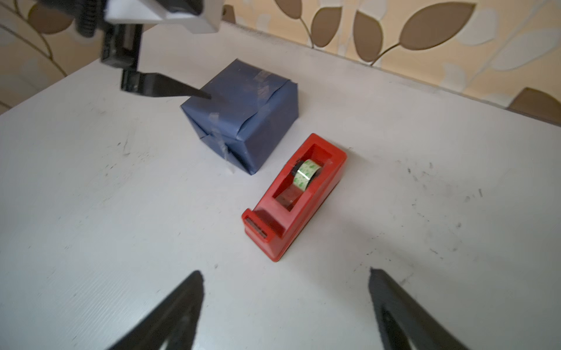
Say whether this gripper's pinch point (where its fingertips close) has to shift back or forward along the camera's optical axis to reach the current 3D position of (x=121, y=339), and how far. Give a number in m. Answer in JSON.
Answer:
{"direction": "back", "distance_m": 0.032}

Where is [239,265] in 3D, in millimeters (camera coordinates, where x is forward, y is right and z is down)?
(260, -61, 116)

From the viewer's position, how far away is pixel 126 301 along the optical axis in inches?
9.64

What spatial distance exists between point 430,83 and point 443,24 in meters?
0.11

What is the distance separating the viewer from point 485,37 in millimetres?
344

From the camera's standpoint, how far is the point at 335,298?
0.776 feet

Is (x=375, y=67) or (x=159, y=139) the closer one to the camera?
(x=159, y=139)

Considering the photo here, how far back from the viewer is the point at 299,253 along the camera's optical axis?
0.26m

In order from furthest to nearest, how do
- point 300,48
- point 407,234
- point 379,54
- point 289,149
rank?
point 300,48 → point 379,54 → point 289,149 → point 407,234

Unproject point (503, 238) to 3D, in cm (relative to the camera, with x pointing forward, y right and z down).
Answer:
(26.2, 29.1, 8.4)

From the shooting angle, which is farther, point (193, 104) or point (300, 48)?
point (300, 48)

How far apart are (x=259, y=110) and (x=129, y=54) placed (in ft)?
0.49

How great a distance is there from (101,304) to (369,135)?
45.7cm

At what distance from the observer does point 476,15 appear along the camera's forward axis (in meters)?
0.33

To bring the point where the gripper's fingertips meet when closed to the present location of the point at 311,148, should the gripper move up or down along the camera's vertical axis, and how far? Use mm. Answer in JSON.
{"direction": "up", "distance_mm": 80}

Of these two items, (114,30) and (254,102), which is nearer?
(114,30)

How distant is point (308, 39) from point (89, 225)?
580 mm

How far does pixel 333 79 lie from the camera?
17.52 inches

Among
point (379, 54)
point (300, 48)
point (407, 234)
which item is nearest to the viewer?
point (407, 234)

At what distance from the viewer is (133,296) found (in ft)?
0.81

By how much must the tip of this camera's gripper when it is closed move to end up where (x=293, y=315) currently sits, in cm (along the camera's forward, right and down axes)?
(13.5, 0.9, 10.7)

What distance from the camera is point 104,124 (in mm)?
408

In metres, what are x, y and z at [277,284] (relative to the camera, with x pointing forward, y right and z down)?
(0.246, -0.010, 0.132)

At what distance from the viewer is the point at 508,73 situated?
35.8cm

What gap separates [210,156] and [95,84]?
15.65 inches

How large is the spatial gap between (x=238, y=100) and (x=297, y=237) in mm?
204

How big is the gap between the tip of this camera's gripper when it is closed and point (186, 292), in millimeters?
44
